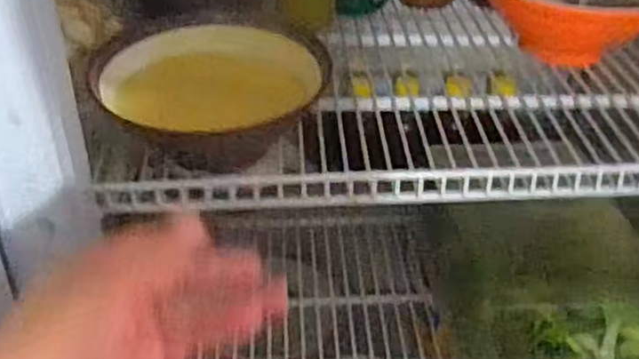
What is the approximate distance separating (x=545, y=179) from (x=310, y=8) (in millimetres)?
309

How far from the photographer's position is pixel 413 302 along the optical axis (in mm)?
755

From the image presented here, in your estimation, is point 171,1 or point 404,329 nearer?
point 171,1

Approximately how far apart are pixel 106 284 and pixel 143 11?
403mm

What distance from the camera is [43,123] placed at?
397 mm

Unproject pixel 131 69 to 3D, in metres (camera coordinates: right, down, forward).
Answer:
(-0.139, -0.082, 0.518)

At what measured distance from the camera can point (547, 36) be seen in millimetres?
654

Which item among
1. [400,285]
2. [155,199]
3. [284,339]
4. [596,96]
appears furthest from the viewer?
[400,285]

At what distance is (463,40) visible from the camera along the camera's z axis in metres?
0.717

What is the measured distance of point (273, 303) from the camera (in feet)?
2.396

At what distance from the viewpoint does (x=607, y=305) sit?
2.062ft

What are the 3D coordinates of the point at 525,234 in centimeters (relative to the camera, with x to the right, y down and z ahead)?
(20.7, 5.5, 68.5)

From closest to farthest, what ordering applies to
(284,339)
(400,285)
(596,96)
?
(596,96), (284,339), (400,285)

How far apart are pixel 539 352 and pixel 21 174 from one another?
1.514ft

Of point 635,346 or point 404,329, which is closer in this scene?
point 635,346

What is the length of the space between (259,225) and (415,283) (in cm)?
19.4

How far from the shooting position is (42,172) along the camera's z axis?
0.412 meters

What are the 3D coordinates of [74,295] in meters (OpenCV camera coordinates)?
(-0.096, 0.045, 0.279)

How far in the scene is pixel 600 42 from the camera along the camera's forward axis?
2.043 ft

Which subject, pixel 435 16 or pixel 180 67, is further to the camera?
pixel 435 16

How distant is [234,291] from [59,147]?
133 mm

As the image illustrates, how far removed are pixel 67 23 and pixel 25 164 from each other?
18.0cm

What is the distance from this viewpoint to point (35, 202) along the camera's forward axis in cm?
42.1
